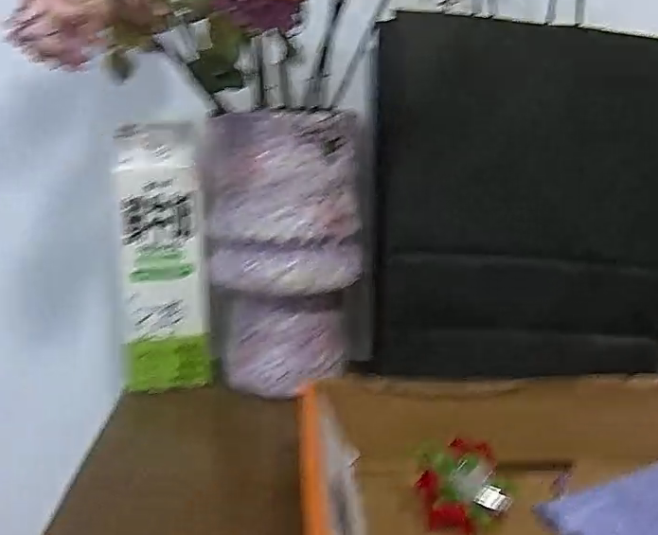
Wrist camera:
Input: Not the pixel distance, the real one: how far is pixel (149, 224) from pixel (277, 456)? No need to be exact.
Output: About 9 in
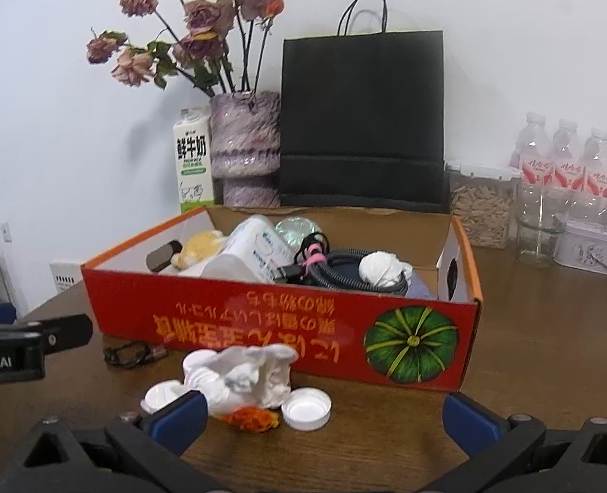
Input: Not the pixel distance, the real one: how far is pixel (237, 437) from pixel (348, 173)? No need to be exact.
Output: About 17 in
